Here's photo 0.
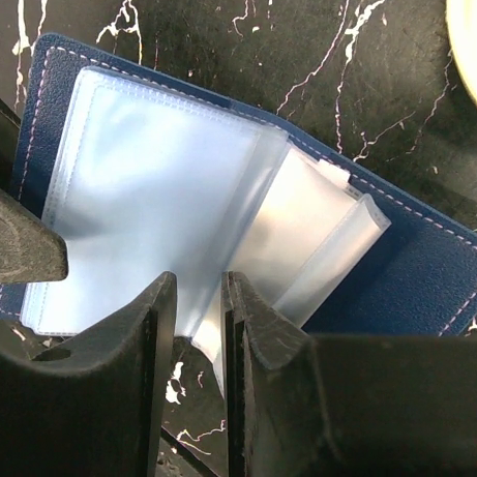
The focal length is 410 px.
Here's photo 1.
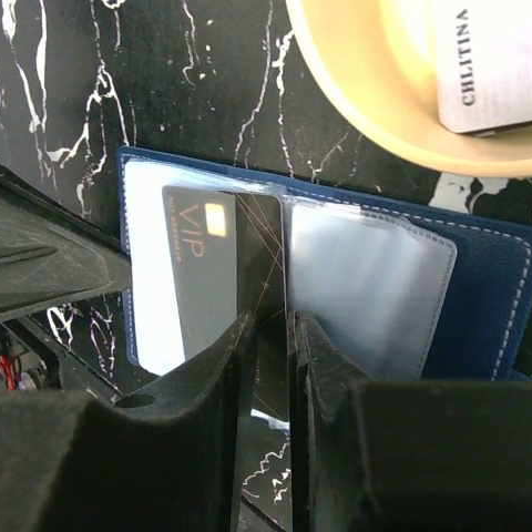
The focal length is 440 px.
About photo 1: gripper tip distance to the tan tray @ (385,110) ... 85 mm
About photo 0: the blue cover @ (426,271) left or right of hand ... right
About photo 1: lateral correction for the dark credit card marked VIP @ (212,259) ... left
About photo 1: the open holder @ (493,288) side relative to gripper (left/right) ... right
